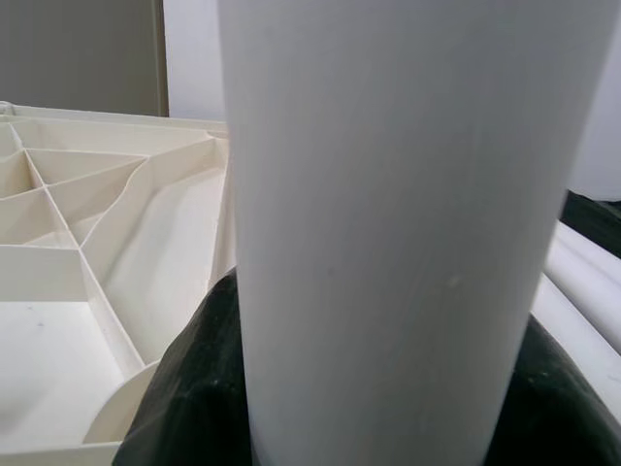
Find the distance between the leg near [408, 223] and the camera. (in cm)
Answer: About 4.9 cm
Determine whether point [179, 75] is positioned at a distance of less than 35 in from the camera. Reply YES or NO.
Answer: YES
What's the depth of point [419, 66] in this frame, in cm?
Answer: About 4.3 cm
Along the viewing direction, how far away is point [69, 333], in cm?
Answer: About 22.0 cm
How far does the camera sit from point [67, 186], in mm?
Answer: About 301 mm
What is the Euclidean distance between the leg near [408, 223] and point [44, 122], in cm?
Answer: About 45.8 cm
